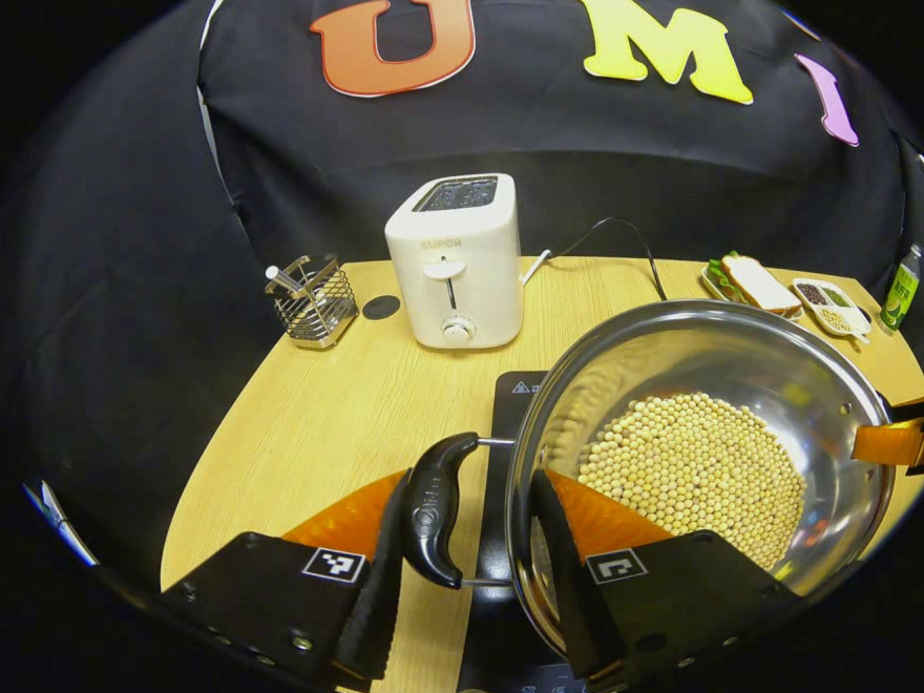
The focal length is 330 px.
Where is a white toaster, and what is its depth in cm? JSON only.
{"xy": [456, 259], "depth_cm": 27.0}
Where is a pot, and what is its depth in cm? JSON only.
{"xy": [762, 370], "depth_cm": 18.8}
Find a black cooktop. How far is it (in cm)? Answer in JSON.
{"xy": [516, 394], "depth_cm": 24.6}
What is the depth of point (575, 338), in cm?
35.5
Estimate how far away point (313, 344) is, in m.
0.351
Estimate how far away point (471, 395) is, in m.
0.301
